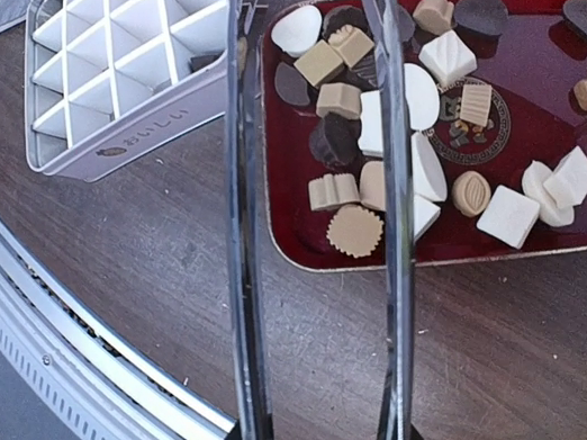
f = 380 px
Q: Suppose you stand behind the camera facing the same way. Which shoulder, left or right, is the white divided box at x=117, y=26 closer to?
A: left
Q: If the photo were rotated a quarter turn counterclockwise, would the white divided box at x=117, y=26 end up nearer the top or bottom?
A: bottom
